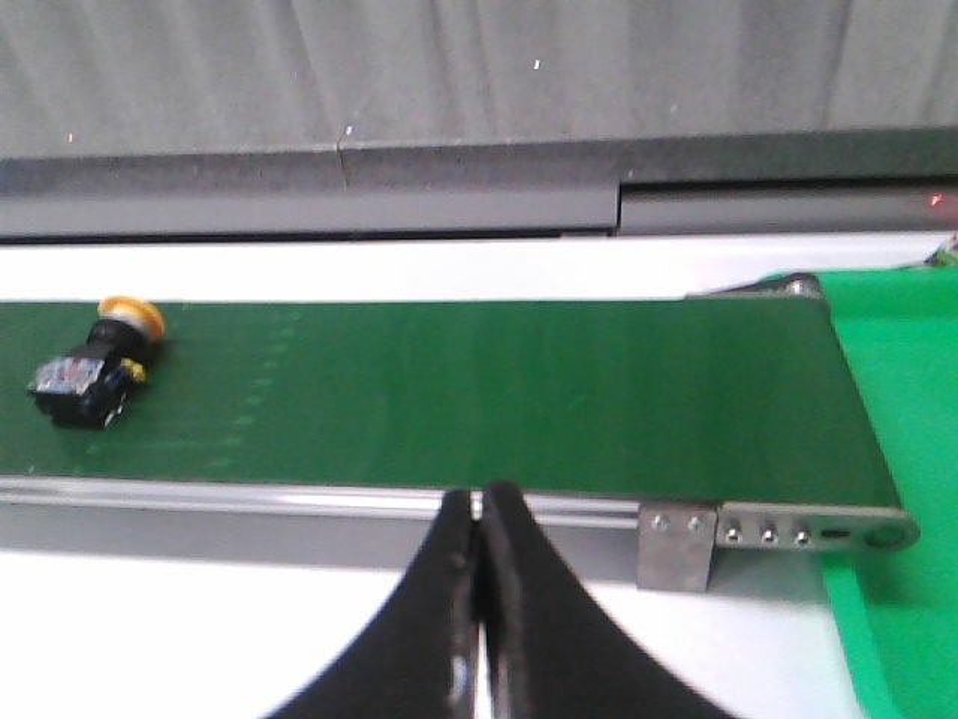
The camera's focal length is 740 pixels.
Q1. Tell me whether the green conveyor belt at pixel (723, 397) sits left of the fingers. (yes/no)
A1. No.

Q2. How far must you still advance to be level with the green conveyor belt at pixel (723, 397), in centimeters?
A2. 24.0 centimeters more.

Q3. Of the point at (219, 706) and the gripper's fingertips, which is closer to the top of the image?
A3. The gripper's fingertips are nearer the top of the image than the point at (219, 706).

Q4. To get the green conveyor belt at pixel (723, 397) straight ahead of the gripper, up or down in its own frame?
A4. Move the gripper down.

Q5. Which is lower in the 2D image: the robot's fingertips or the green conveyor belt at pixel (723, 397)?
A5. In the 2D image, the robot's fingertips appear lower than the green conveyor belt at pixel (723, 397).

